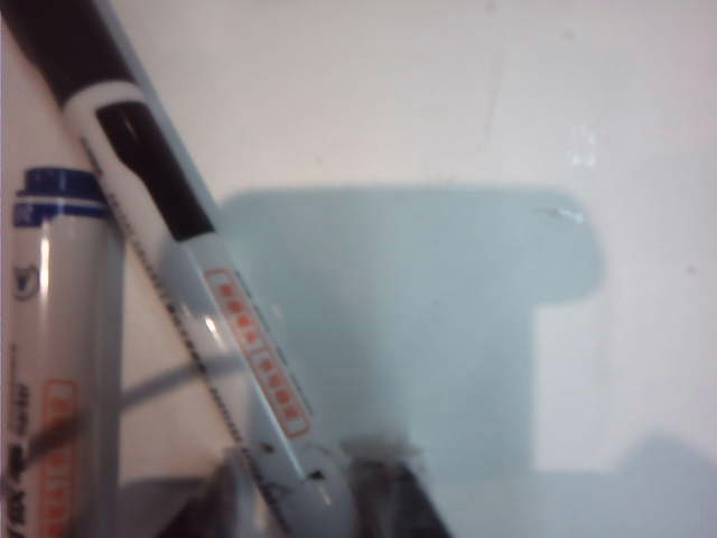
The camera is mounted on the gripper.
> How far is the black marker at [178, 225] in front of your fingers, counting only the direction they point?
The axial distance from the jaws to the black marker at [178, 225] is 2.0 centimetres.
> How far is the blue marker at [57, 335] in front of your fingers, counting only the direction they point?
The axial distance from the jaws to the blue marker at [57, 335] is 0.8 centimetres.
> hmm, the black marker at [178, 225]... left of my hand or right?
Relative to my fingers, the black marker at [178, 225] is on my left.
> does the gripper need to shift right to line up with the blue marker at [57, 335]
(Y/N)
N
